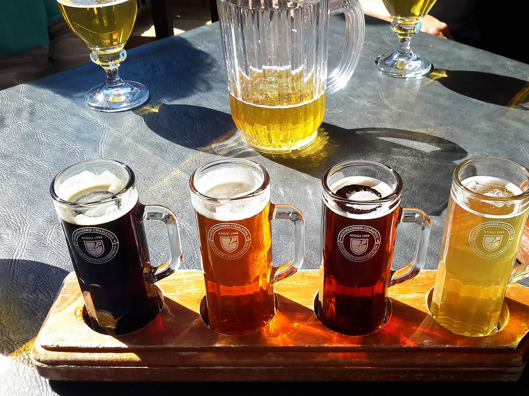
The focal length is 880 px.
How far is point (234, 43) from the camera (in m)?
0.712
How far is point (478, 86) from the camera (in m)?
0.905
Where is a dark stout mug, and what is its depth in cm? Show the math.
Position in the image: (112, 243)
Endpoints: (89, 160), (136, 330)
Size in the image = sqrt((136 - 89)^2 + (330 - 160)^2) = 176 px
Real size: about 10.8 cm
Depth = focal length * real size / size in the image = 880 * 10.8 / 176 = 54.0 cm
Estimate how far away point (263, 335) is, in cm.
56.1
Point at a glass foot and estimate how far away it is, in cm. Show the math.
Position in the image: (117, 96)
Endpoints: (85, 100), (148, 92)
Size in the image = sqrt((148 - 85)^2 + (100 - 92)^2) = 64 px
Real size: about 6.3 cm
Depth = focal length * real size / size in the image = 880 * 6.3 / 64 = 86.6 cm
